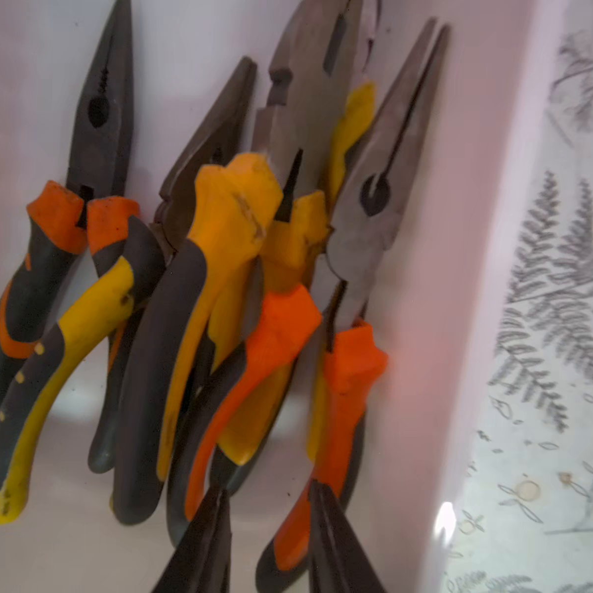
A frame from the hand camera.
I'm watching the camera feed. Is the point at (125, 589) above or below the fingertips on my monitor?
In the frame, the point at (125, 589) is below the fingertips.
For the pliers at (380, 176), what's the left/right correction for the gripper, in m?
Probably 0.028 metres to the right.
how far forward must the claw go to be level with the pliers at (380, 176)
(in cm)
Estimated 3.4 centimetres.
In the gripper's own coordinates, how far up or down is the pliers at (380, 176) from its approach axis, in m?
Move 0.077 metres up.
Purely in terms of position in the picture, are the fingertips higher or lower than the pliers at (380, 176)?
In the picture, the fingertips appear lower than the pliers at (380, 176).
